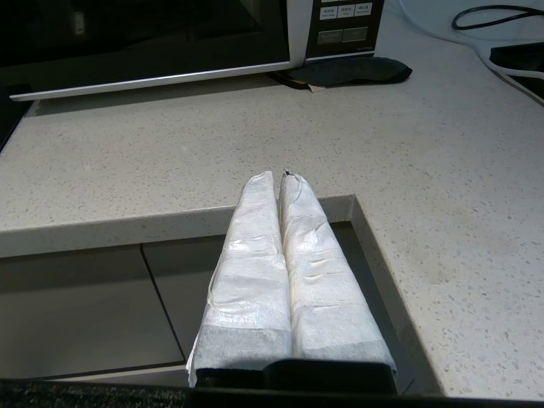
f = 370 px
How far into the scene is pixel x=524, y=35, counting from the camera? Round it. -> The depth is 63 centimetres.
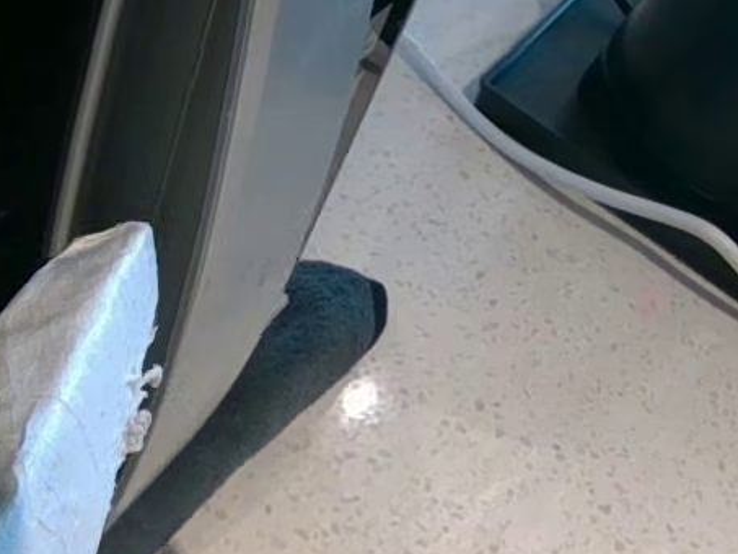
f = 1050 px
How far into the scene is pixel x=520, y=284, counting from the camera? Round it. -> The depth is 44 centimetres.
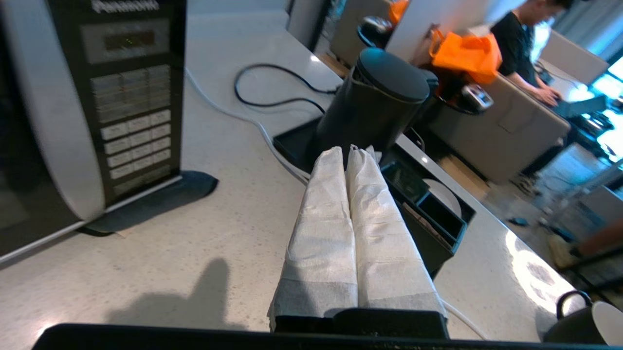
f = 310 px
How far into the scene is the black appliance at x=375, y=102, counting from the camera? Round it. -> The depth is 43 centimetres.
